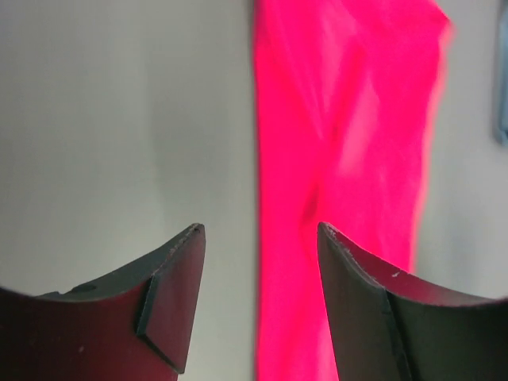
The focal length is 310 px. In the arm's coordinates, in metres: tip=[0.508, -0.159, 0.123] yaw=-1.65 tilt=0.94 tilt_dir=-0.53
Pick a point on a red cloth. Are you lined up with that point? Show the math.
Red cloth: at (348, 69)
Spot straight below the gripper: (195, 211)
Error right in the picture ~ 0.136 m
Error up in the picture ~ 0.120 m
Picture right, in the arm's axes = (cos(yaw), sin(yaw)) = (cos(-1.65), sin(-1.65)) = (-0.079, -0.997)
Picture up, in the arm's axes = (-sin(yaw), cos(yaw)) = (0.997, -0.079)
Move = error right * picture right + error up * picture up = 0.136 * (-0.079, -0.997) + 0.120 * (0.997, -0.079) = (0.109, -0.145) m
Goal = tip + move = (0.508, -0.159) + (0.109, -0.145) = (0.617, -0.304) m
Distance to move = sqrt(0.109**2 + (-0.145)**2) = 0.181 m
Lined up (within 0.02 m)? 0.181 >= 0.02, so no
